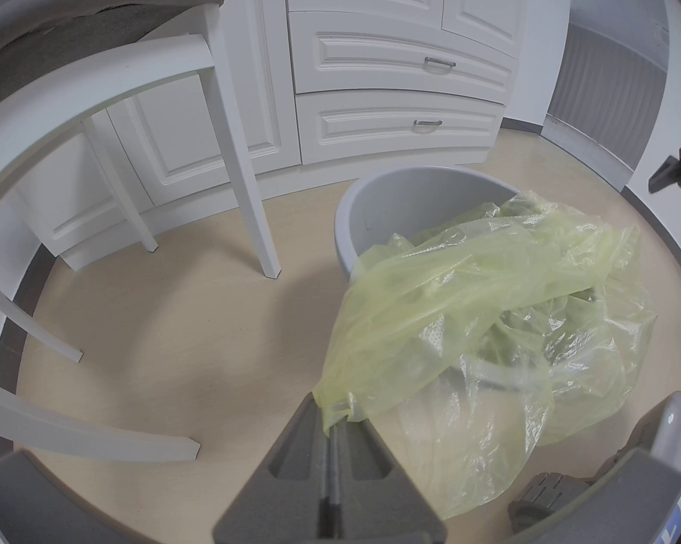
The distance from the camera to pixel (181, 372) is 29 cm.
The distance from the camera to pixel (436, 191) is 24 cm.
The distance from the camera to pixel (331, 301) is 39 cm.
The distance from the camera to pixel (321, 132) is 51 cm.
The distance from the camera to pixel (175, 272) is 43 cm.
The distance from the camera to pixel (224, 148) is 23 cm.
